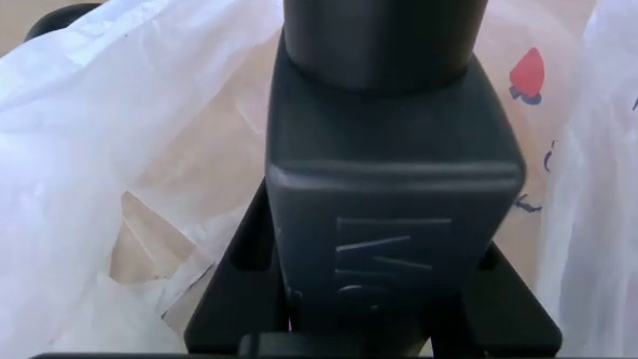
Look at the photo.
(1) How much greater is the camera distance to the spot at pixel (140, 67) than to the spot at pixel (8, 208) in cm?
Solution: approx. 3.3 centimetres
(2) Are the camera and the spot at pixel (275, 290) separated by more than 3.6 centimetres?
Solution: yes
(3) how far is it the spot at pixel (275, 290) to the spot at pixel (140, 67)
Give it in cm.
Solution: approx. 11.8 centimetres
(4) is the camera less than 5.9 centimetres away from the spot at pixel (139, 25)
Solution: no
